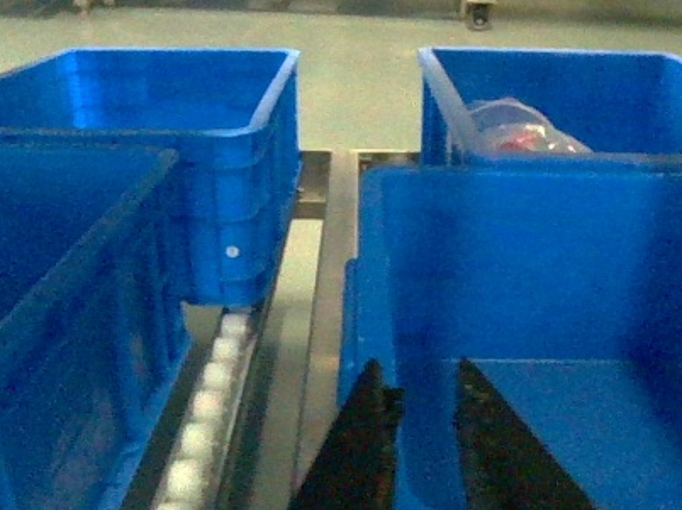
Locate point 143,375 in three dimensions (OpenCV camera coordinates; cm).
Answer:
(-13.2, 8.1, 46.6)

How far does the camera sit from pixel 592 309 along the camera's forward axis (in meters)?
0.520

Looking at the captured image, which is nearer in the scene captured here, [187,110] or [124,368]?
[124,368]

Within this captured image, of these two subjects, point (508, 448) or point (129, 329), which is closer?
point (508, 448)

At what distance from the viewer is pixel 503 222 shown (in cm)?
49.3

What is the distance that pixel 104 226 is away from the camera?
0.386 metres

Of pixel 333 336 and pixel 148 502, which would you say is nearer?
pixel 148 502

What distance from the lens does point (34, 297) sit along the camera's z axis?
1.040 feet

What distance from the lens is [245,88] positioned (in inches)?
37.01

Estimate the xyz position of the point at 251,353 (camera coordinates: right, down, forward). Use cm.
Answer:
(-7.1, 7.8, 55.1)

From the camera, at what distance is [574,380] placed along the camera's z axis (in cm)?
52.0

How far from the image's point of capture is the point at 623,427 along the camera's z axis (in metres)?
0.480

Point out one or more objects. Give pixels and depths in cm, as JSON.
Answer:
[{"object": "blue box", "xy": [24, 373], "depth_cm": 29.7}, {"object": "roller track", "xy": [201, 441], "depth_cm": 44.1}]

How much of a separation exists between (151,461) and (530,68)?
71.9 cm

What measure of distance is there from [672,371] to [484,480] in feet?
1.674

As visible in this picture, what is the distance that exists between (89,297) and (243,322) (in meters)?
0.225

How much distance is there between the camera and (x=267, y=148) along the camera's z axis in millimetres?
625

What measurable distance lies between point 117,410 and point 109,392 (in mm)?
25
